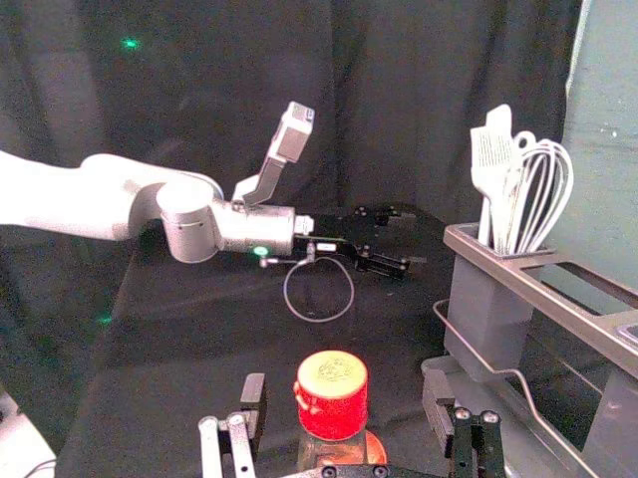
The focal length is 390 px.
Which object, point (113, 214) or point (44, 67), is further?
point (44, 67)

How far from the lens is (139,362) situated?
1.372 feet

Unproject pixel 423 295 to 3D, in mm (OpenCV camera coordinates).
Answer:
(145, 77, 543)

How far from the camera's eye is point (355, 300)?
20.82 inches

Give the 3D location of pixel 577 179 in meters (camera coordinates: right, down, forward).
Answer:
(0.550, -0.128, 0.825)

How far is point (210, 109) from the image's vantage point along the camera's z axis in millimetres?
766

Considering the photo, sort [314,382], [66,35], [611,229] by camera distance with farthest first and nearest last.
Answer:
[611,229] > [66,35] > [314,382]

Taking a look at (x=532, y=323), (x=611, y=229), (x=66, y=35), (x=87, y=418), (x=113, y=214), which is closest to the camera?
(x=87, y=418)

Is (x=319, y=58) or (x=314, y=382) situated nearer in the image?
(x=314, y=382)

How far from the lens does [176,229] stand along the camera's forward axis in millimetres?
420

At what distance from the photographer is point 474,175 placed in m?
0.305

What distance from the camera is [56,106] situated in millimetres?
715

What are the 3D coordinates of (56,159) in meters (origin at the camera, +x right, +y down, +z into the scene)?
(-0.507, -0.156, 0.754)

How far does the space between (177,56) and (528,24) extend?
2.272ft

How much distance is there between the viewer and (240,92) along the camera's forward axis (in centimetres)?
76.2

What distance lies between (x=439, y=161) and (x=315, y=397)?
84.2 centimetres

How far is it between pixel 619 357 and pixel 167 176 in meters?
0.444

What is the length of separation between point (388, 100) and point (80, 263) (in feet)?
2.422

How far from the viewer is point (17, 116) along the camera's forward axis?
27.96 inches

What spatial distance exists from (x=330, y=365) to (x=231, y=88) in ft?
2.317

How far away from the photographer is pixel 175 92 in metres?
0.742

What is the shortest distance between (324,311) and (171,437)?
23.2cm
